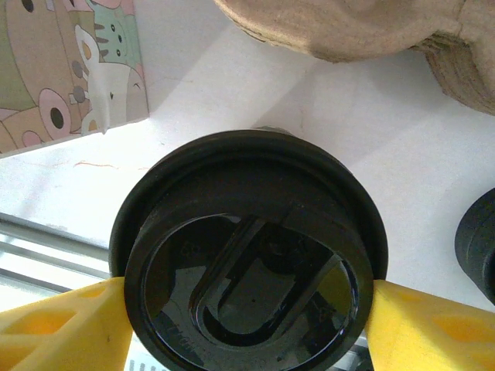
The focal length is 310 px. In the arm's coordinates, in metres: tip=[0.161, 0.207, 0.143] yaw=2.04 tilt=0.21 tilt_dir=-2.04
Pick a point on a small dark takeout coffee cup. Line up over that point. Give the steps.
Small dark takeout coffee cup: at (248, 248)
Going straight down, the gripper lands at: (250, 294)
Offset right in the image ~ 0.000 m
Offset up in the image ~ 0.020 m
Image right, in the arm's axes = (cos(yaw), sin(yaw)) = (cos(2.04), sin(2.04)) = (-0.452, 0.892)
Image up, in the arm's axes = (-sin(yaw), cos(yaw)) = (-0.892, -0.452)
Move = offset right * image right + offset up * image up = 0.000 * (-0.452, 0.892) + 0.020 * (-0.892, -0.452) = (-0.018, -0.009) m
Goal = tip + move = (0.161, 0.207) + (-0.018, -0.009) = (0.143, 0.198) m
Distance to move = sqrt((-0.018)**2 + (-0.009)**2) = 0.02012 m
Lined up before the move (within 0.02 m)? 0.02012 >= 0.02, so no
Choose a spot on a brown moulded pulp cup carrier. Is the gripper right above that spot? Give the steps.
Brown moulded pulp cup carrier: at (347, 28)
Going straight down, the gripper lands at: (250, 294)
Offset right in the image ~ 0.030 m
Offset up in the image ~ 0.083 m
Image right, in the arm's axes = (cos(yaw), sin(yaw)) = (cos(2.04), sin(2.04)) = (-0.452, 0.892)
Image up, in the arm's axes = (-sin(yaw), cos(yaw)) = (-0.892, -0.452)
Move = offset right * image right + offset up * image up = 0.030 * (-0.452, 0.892) + 0.083 * (-0.892, -0.452) = (-0.088, -0.011) m
Goal = tip + move = (0.161, 0.207) + (-0.088, -0.011) = (0.073, 0.196) m
Distance to move = sqrt((-0.088)**2 + (-0.011)**2) = 0.089 m
Lined up (within 0.02 m)? 0.089 >= 0.02, so no
